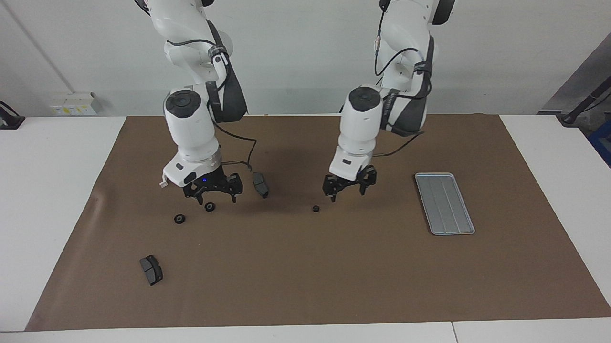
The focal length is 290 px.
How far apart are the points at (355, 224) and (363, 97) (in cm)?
47.7
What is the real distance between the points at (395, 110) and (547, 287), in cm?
71.9
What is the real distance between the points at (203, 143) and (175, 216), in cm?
44.1
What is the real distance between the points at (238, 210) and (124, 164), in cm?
48.4
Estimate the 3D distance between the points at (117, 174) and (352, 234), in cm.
85.2
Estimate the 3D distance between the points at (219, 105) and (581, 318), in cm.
111.3
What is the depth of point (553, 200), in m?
1.027
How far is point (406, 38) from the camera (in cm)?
70.3
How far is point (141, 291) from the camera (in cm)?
82.1
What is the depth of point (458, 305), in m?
0.814
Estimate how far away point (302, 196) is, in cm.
101.3
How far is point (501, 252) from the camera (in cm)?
91.0
